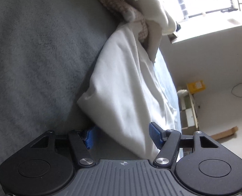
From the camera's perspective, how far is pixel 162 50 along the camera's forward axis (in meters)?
1.604

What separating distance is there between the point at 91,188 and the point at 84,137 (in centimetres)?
5.2

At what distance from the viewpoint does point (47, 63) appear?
0.344 feet

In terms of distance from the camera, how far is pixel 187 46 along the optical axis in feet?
4.871

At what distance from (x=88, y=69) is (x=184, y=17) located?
8.035 ft

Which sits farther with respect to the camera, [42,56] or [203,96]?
[203,96]

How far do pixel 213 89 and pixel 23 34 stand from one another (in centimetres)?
249.8

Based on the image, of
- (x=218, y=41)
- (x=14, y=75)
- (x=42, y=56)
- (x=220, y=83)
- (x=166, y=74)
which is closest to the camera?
(x=14, y=75)

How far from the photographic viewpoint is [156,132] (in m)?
0.109

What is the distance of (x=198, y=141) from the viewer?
0.242 ft

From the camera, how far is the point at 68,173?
51 millimetres

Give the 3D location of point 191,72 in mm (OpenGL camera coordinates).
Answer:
(1081, 392, -1732)

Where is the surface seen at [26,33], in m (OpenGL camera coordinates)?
(-0.089, 0.059, -0.085)

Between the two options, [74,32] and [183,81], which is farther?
[183,81]

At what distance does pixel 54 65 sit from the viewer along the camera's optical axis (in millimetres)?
112

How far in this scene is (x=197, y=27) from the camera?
1.518 meters

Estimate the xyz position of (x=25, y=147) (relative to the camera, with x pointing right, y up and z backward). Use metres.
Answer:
(-0.062, -0.032, -0.062)

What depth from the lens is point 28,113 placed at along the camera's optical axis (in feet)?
0.267

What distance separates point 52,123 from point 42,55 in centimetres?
6.4

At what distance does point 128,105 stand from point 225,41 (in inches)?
79.92

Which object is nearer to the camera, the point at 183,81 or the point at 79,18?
the point at 79,18

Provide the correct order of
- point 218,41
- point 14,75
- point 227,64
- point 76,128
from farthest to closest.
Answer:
point 227,64, point 218,41, point 76,128, point 14,75

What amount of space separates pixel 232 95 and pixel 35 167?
2634 mm
